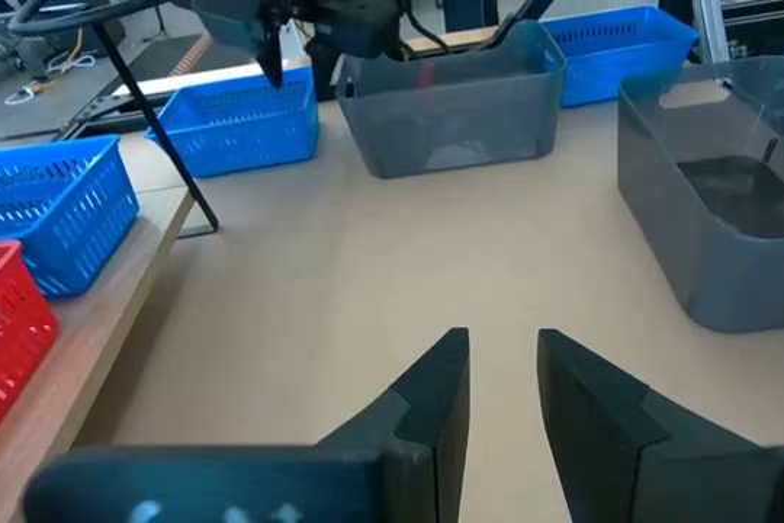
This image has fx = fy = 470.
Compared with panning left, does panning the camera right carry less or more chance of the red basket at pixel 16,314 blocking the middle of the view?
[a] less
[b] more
a
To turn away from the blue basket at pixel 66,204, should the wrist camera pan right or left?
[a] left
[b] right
b
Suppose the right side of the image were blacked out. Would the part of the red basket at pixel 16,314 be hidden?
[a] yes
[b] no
b
